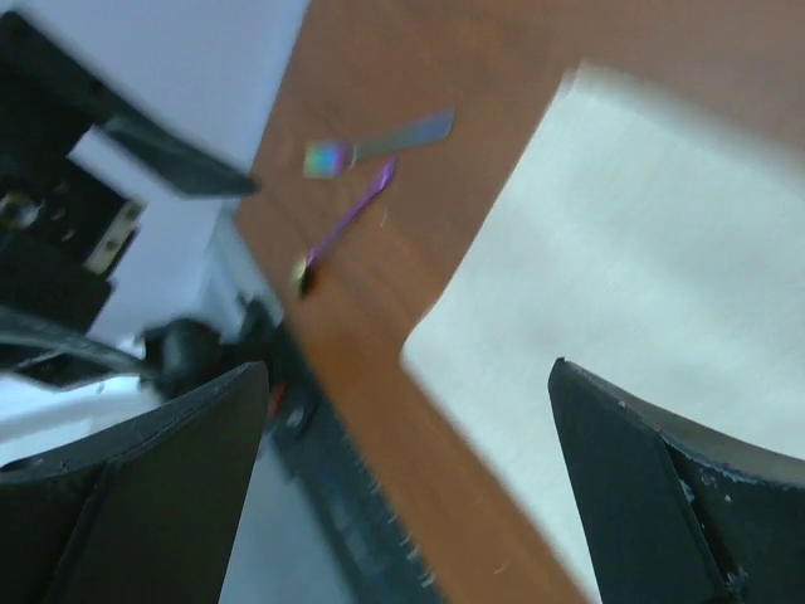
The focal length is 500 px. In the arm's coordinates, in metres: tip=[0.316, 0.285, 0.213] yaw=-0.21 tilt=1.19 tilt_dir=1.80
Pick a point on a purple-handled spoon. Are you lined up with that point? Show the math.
Purple-handled spoon: at (303, 269)
Where the gripper would land if lowered straight down: (655, 368)
Error right in the picture ≈ -0.378 m
Error up in the picture ≈ 0.112 m
Picture right, in the arm's axes = (cos(yaw), sin(yaw)) = (cos(-0.21), sin(-0.21)) = (0.978, -0.208)
Picture up, in the arm's axes = (-sin(yaw), cos(yaw)) = (0.208, 0.978)
Move = error right × picture right + error up × picture up = -0.378 × (0.978, -0.208) + 0.112 × (0.208, 0.978) = (-0.346, 0.188) m
Goal = tip + move = (0.316, 0.285) + (-0.346, 0.188) = (-0.030, 0.473) m
Distance to move = √((-0.346)² + 0.188²) = 0.394 m
Lined up (within 0.02 m)? 0.394 ≥ 0.02, so no
